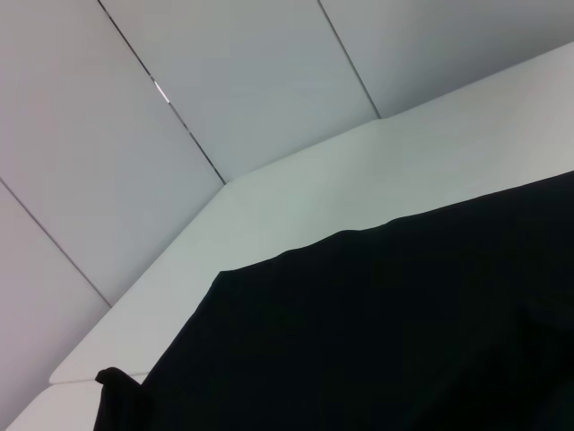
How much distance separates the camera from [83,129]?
3.331ft

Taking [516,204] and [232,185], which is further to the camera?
[232,185]

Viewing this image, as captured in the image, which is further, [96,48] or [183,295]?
[96,48]

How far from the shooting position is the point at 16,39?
0.945 meters

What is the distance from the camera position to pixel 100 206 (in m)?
1.015

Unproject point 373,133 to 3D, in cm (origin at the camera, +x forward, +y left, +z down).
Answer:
(97.2, -14.5, -15.0)

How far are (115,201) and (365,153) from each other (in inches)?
19.03

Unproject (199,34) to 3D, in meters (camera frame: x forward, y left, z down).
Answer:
(1.066, 0.181, -0.356)

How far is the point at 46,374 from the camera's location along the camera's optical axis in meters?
0.899

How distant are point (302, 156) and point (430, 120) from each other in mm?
307

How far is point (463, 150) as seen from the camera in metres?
0.705

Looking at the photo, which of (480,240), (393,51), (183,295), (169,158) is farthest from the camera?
(169,158)

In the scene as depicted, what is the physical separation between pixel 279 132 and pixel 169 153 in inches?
9.34

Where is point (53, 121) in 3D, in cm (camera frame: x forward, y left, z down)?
(97.3, 42.4, -16.9)

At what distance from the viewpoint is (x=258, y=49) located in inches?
40.96

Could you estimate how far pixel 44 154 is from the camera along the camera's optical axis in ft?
3.122

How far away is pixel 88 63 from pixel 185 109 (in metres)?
0.213

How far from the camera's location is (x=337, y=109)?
105.3cm

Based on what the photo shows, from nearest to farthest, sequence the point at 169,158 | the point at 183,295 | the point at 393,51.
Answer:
1. the point at 183,295
2. the point at 393,51
3. the point at 169,158

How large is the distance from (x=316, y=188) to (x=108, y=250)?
41.2cm

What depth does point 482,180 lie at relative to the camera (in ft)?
2.003

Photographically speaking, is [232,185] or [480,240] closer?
[480,240]

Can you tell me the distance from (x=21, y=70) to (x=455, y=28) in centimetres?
73.6
